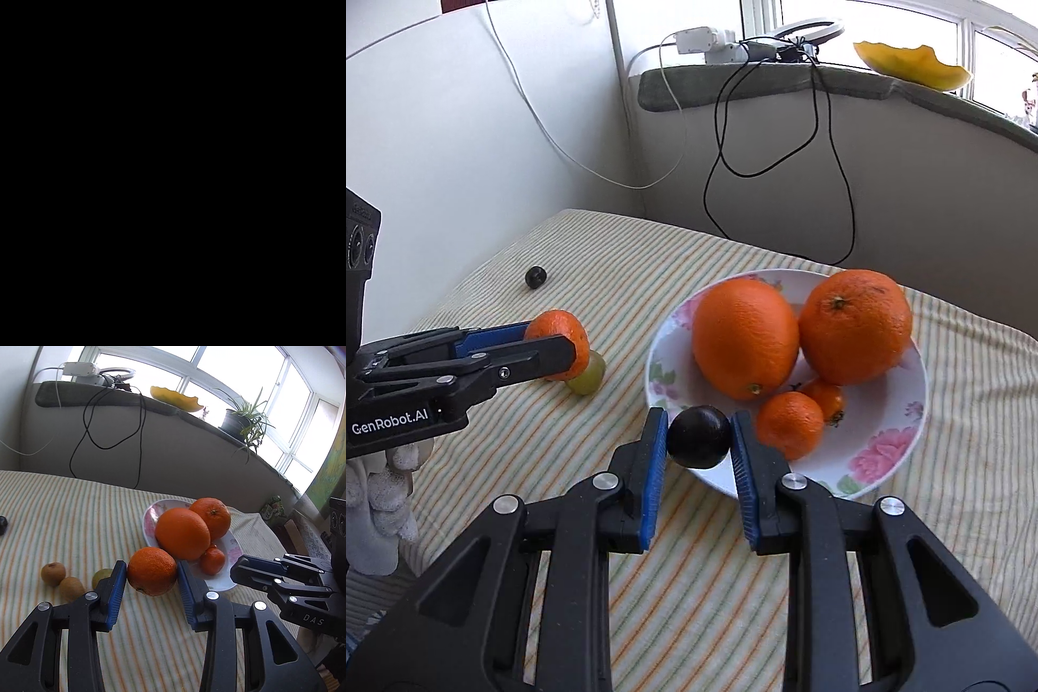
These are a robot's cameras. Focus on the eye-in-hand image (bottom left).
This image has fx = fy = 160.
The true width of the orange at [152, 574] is 36 mm.
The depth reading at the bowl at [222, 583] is 194 mm.
